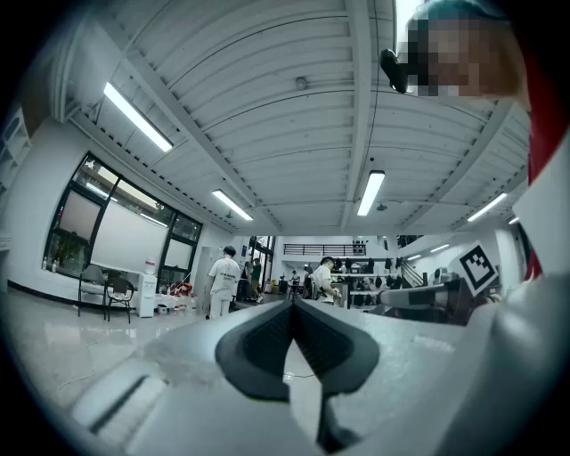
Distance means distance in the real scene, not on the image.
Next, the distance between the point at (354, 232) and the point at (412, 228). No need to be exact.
roughly 171 centimetres

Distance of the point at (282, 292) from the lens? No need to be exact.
554 centimetres from the camera.

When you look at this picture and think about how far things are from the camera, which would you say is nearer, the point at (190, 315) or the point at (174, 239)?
It looks like the point at (190, 315) is nearer.

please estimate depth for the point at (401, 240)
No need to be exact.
The depth is 516 centimetres.

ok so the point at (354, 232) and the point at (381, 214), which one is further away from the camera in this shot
The point at (354, 232) lies farther out.

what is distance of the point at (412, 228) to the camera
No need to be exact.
I'd say 294 centimetres.

